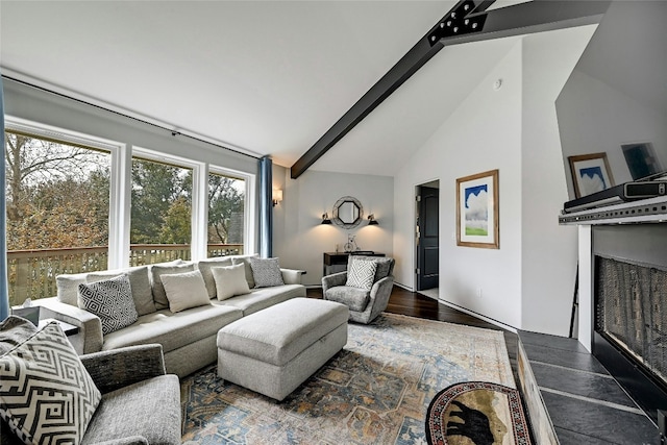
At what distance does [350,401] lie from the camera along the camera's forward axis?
6.29 feet

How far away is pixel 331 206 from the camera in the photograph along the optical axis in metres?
5.68

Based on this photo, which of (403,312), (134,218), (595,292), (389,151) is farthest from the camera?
(389,151)

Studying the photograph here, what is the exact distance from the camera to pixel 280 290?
3.54 m

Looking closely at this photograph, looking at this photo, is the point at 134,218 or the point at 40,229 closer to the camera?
the point at 40,229

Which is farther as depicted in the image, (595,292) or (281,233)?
(281,233)

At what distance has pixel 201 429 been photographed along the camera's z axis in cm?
165

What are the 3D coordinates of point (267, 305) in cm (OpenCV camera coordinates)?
(-76, 95, 320)

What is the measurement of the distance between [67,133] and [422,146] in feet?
15.5

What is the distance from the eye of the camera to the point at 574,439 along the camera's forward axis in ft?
3.72

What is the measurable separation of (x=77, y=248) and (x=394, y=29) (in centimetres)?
379

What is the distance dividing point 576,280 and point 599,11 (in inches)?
94.6

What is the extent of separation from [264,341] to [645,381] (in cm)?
202

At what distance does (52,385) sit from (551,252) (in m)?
3.92

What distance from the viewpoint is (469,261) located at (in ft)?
12.9

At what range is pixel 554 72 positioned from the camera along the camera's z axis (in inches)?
116

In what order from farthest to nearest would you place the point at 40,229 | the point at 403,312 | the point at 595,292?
the point at 403,312 → the point at 40,229 → the point at 595,292

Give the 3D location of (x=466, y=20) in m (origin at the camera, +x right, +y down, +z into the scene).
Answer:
(1.27, -1.92, 2.66)

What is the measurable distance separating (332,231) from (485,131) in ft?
10.3

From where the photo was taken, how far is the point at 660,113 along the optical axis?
1.05 meters

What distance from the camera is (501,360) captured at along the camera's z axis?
2.51 meters

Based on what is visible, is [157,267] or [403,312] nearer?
[157,267]

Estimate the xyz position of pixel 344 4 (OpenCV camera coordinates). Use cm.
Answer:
(9, -187, 240)
